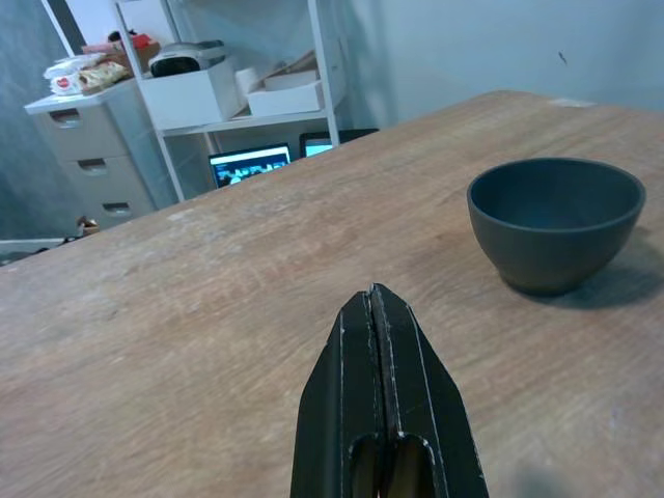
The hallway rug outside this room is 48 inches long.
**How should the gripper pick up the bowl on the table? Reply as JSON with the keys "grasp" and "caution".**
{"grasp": "Open the fingers, lower one inside the bowl and one outside, and pinch the rim", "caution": "Close gently and keep the bowl level while lifting"}

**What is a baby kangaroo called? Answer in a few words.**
A joey

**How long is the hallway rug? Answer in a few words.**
48 inches

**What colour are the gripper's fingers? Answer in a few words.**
Black

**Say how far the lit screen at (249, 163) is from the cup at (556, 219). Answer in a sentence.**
The cup at (556, 219) lies at a distance from the lit screen at (249, 163) of about 119.9cm.

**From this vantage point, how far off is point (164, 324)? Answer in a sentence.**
Point (164, 324) lies at roughly 31.9cm from the camera.

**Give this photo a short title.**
Gripper over a wooden table

